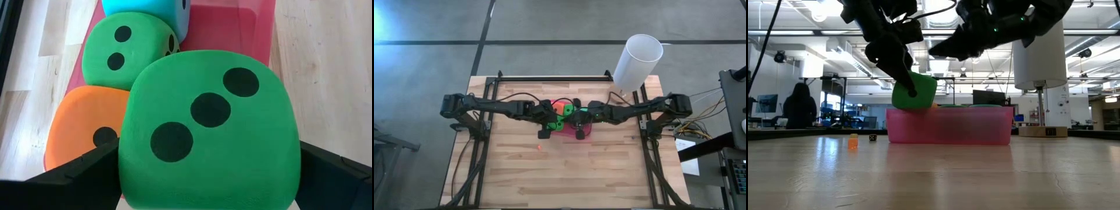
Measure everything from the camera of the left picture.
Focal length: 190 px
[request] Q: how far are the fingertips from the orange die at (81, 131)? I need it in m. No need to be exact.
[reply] 0.08 m
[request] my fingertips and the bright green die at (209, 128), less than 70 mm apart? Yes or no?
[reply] yes
